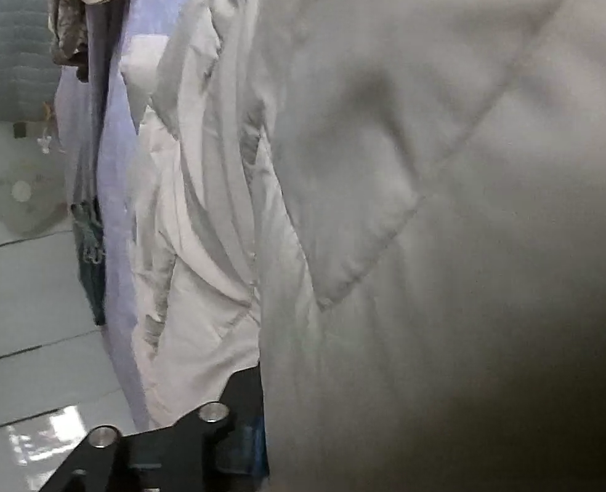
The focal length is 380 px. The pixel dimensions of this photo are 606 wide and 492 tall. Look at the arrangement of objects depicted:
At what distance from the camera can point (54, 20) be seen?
19.85 inches

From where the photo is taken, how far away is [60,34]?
1.689 ft

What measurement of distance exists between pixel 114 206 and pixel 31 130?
1594 millimetres

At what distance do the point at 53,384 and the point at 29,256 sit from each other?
803 mm

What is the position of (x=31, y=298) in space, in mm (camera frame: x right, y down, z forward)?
(-1597, 302, 1778)

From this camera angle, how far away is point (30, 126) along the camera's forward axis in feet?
5.212

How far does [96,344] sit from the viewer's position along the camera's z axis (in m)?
1.876

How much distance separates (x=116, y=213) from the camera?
0.662m

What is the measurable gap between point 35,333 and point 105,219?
4.905ft

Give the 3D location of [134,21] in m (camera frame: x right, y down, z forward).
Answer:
(-0.281, -0.355, 0.487)

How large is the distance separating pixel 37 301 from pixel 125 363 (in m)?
1.415

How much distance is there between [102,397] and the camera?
1718mm

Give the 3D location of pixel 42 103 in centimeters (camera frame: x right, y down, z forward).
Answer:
(-132.1, -69.3, 146.6)

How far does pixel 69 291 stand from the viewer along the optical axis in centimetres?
195.9

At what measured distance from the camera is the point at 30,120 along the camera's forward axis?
1.545m

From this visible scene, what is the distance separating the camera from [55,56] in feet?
1.884
